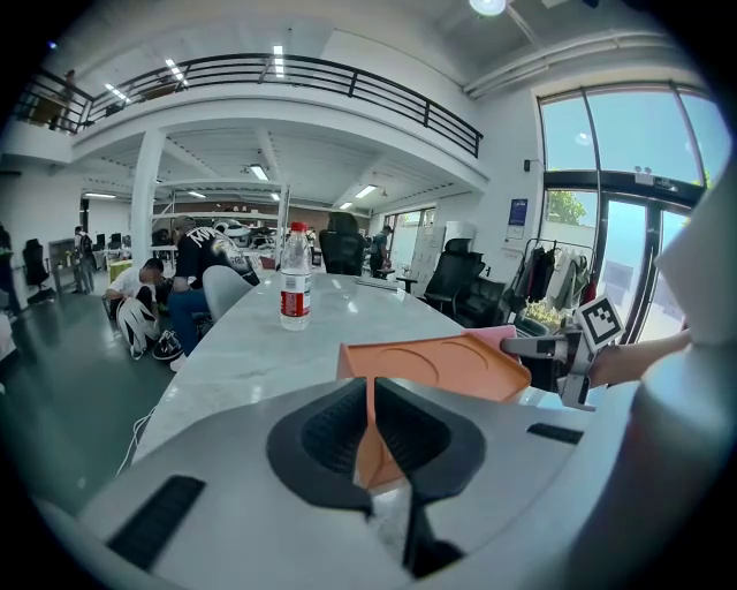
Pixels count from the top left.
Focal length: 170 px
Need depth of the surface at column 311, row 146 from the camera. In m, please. 2.43 m
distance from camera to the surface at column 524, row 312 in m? 2.27 m
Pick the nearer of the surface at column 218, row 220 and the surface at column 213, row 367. the surface at column 213, row 367
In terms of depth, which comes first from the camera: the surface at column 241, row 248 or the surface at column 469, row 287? the surface at column 241, row 248
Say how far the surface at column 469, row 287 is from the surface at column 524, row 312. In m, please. 1.05 m
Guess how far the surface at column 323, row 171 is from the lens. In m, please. 3.35 m
